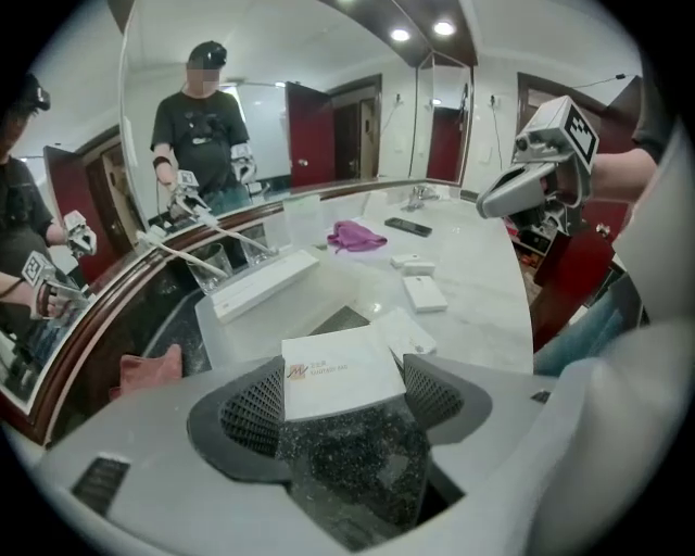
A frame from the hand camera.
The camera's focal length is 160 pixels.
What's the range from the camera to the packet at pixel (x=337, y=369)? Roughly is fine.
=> I'd say 3in.
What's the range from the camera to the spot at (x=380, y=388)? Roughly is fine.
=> I'd say 3in.
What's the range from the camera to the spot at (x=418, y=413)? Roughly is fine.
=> I'd say 3in.
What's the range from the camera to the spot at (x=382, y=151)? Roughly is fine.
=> I'd say 55in.
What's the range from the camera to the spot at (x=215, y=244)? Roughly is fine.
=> I'd say 11in.
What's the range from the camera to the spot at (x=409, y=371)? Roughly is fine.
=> I'd say 3in.
